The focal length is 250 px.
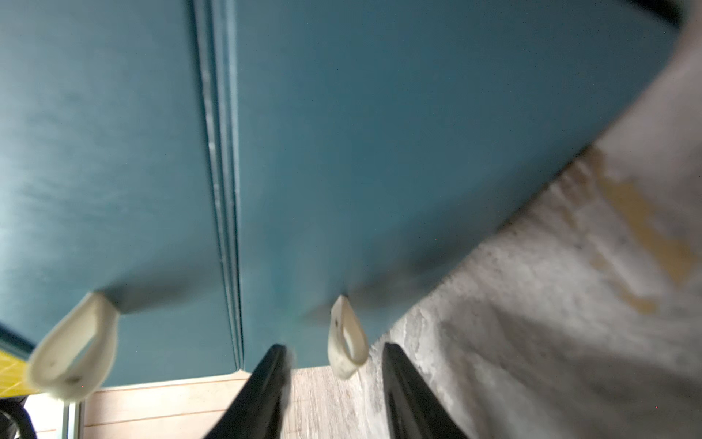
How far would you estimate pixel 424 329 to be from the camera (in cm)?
10.7

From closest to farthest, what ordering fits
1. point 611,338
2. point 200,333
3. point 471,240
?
1. point 611,338
2. point 471,240
3. point 200,333

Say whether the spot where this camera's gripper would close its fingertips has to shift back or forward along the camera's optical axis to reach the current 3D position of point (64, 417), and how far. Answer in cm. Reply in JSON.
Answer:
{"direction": "forward", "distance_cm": 38.3}

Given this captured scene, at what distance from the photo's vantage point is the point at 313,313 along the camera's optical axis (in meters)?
0.100

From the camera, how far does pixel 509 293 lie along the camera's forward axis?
0.070m

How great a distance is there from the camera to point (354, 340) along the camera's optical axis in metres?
0.083

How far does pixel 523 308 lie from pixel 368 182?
0.054 m

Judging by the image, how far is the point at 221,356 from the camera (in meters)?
0.119

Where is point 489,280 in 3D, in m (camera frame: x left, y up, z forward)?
(-0.048, -0.019, 0.077)

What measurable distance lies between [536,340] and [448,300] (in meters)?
0.033

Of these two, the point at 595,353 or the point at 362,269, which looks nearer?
the point at 595,353

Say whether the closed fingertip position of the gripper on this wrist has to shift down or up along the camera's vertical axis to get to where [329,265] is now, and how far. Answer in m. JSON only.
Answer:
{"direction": "up", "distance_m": 0.036}

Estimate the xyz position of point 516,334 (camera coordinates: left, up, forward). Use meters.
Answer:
(-0.050, -0.031, 0.068)

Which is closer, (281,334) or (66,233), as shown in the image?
(66,233)

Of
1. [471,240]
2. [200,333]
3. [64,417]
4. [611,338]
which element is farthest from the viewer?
[64,417]

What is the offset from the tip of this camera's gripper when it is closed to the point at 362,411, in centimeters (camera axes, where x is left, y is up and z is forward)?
(-1.7, -7.4, 7.3)

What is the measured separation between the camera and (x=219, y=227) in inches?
2.34

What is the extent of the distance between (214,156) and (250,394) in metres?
0.061

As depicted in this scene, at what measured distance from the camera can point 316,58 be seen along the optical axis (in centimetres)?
3.8

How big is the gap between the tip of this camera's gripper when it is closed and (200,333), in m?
0.055

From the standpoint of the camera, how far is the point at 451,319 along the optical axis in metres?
0.092

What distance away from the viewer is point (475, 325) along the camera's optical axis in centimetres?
8.2

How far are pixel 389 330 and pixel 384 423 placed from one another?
0.164 feet

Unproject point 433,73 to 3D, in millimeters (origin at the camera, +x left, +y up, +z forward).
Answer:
(-16, 22, 41)

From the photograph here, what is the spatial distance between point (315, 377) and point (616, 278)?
1.090 ft

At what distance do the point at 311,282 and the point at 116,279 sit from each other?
54 millimetres
